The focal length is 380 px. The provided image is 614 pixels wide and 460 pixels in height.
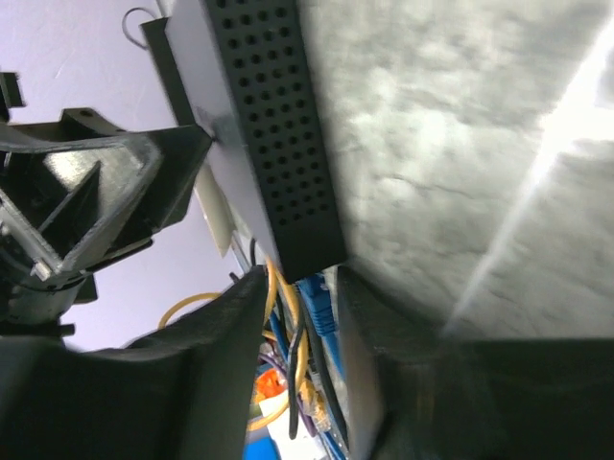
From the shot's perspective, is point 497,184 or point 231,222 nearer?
point 497,184

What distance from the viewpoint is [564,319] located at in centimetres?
5.7

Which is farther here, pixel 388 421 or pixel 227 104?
pixel 227 104

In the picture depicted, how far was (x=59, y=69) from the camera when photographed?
1.982 feet

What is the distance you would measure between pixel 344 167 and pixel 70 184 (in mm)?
151

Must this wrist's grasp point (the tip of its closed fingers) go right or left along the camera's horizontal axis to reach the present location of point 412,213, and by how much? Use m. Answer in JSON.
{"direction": "right", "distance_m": 0.028}

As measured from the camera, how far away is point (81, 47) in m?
0.605

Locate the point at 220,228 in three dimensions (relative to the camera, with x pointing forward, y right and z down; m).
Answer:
(0.648, -0.162, 0.001)

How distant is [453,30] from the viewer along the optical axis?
0.187 feet

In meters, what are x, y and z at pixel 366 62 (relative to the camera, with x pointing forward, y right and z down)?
(0.082, 0.011, -0.036)

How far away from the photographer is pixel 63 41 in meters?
0.593

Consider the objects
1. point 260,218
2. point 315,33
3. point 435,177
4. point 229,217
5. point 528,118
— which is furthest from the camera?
point 229,217

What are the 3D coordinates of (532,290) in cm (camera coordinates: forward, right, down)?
(6.1, 3.6, 1.0)

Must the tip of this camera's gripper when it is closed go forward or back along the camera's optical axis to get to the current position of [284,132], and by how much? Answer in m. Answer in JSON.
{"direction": "back", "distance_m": 0.031}

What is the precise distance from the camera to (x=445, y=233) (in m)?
0.078

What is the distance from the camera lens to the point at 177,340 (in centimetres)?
7.6

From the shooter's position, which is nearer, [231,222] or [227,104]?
[227,104]

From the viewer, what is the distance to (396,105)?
0.078 metres

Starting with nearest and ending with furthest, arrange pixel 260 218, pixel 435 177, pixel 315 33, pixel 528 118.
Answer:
pixel 528 118
pixel 435 177
pixel 315 33
pixel 260 218

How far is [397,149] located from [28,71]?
72.8cm

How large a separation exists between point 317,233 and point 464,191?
7.2 centimetres

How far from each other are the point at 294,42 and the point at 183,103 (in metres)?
0.275

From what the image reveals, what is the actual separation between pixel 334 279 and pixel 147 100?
64.4 centimetres

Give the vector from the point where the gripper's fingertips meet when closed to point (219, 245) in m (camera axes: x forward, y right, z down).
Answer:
(0.516, -0.162, 0.013)

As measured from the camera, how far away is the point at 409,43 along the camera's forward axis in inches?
2.66

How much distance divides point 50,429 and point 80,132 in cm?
24.9

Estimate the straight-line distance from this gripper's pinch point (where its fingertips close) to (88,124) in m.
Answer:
0.183
